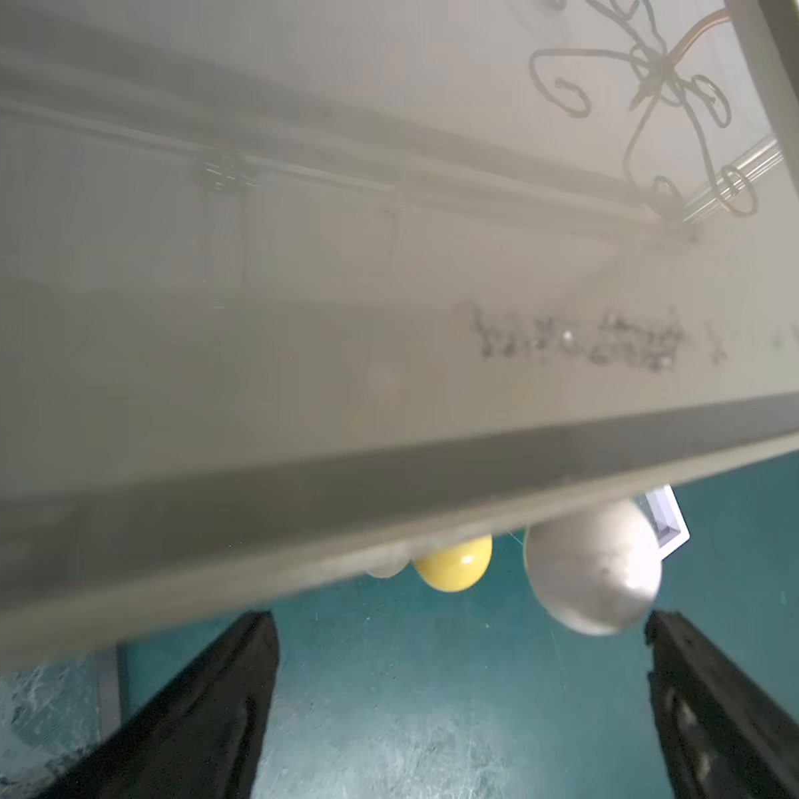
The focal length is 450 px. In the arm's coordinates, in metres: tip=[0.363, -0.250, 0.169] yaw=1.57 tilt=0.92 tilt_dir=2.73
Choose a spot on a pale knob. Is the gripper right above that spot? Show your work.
Pale knob: pixel (590, 573)
Spot straight below the gripper: (323, 598)
Gap right in the image: about 0.016 m
Gap up in the image: about 0.013 m
Image right, in the arm's axes = (cos(yaw), sin(yaw)) = (cos(1.57), sin(1.57)) = (0.001, 1.000)
Image up, in the arm's axes = (-sin(yaw), cos(yaw)) = (-1.000, 0.001)
Move = gap right * image right + gap up * image up = 0.016 * (0.001, 1.000) + 0.013 * (-1.000, 0.001) = (-0.013, 0.016) m
Target = tip + move = (0.363, -0.250) + (-0.013, 0.016) = (0.350, -0.234) m
Distance to move = sqrt((-0.013)^2 + 0.016^2) = 0.021 m
Lined up (within 0.02 m)? 0.021 >= 0.02, so no
